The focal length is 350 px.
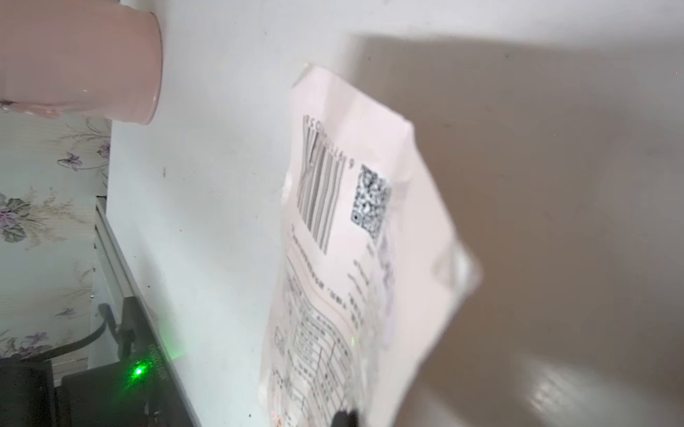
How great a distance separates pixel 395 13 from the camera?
0.383ft

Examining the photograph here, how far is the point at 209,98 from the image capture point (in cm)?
23.3

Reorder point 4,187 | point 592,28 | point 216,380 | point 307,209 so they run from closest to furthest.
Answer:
point 592,28
point 307,209
point 216,380
point 4,187

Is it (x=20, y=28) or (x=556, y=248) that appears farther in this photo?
(x=20, y=28)

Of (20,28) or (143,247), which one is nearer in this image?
(20,28)

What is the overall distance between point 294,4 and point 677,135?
0.479ft

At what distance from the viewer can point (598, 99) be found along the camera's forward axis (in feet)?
0.25

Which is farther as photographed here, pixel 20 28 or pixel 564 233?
pixel 20 28

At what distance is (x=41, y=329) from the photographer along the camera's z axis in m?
0.54

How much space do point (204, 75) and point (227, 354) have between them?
0.557 ft

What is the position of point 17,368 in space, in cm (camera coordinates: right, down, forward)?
(-23.8, 10.7, 25.9)

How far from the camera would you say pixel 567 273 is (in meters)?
0.08

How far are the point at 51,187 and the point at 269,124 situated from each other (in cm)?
47.0

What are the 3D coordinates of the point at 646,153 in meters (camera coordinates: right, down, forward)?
(0.063, -0.011, 0.072)

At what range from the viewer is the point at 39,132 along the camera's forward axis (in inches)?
17.98

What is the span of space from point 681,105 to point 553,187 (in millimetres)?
26

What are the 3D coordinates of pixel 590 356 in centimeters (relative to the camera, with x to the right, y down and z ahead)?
(5.9, 3.2, 8.1)

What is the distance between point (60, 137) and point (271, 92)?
446 millimetres

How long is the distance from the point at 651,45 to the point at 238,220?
184 millimetres

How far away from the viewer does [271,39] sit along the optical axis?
0.574 feet

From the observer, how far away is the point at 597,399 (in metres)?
0.08

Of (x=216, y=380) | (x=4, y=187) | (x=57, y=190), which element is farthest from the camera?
(x=57, y=190)

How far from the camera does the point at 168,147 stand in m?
0.29
